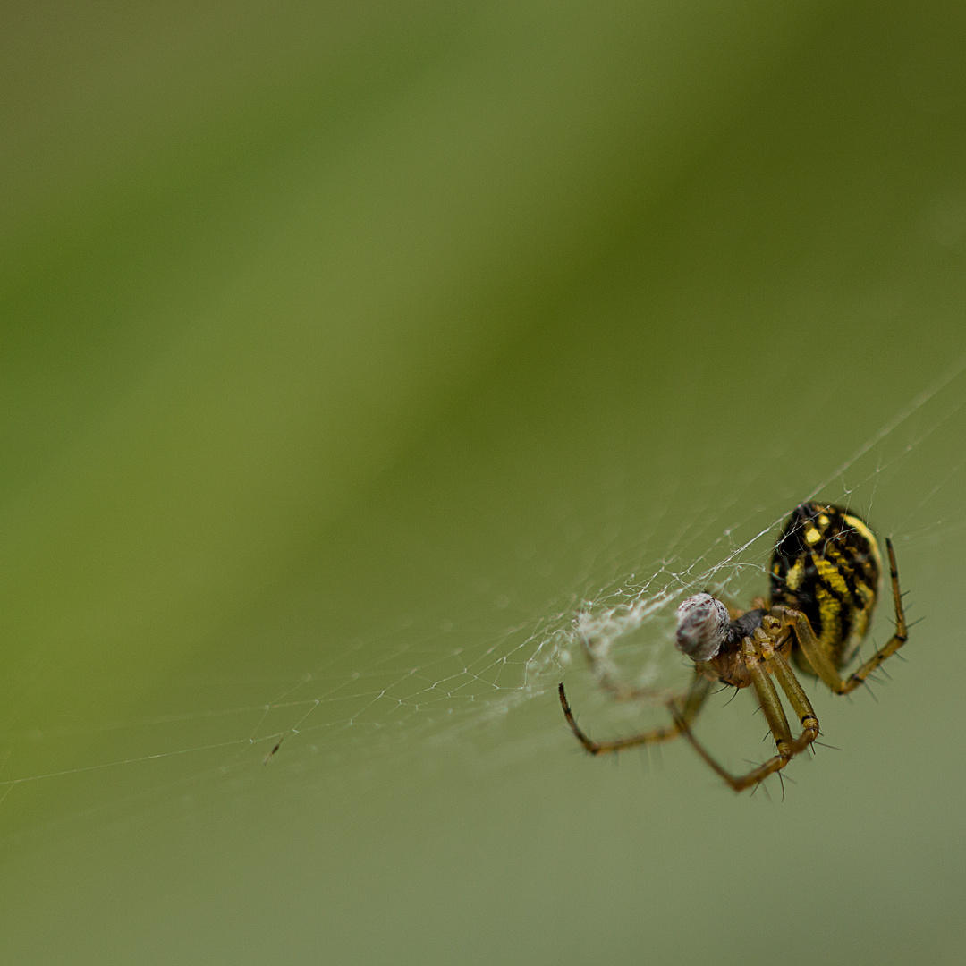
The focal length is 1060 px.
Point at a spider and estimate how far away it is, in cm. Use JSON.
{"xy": [779, 632], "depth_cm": 3.8}
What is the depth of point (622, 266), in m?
0.043
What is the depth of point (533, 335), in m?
0.041
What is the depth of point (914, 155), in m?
0.046
